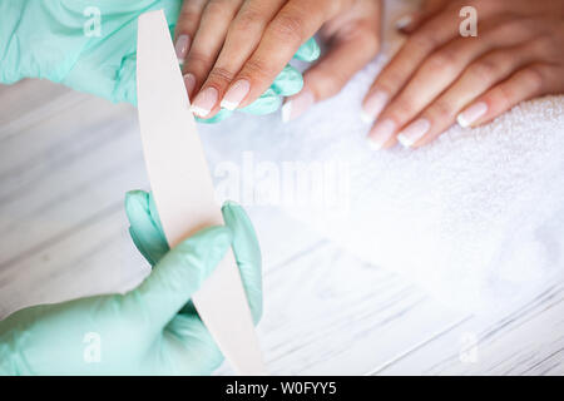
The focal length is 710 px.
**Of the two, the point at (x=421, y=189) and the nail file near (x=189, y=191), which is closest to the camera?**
The nail file near (x=189, y=191)

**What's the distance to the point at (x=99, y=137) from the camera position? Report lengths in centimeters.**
43.4 cm

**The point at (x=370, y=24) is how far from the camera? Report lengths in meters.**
0.441 m

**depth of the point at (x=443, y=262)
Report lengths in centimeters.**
38.1 cm

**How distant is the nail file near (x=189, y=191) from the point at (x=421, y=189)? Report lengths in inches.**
5.4 in

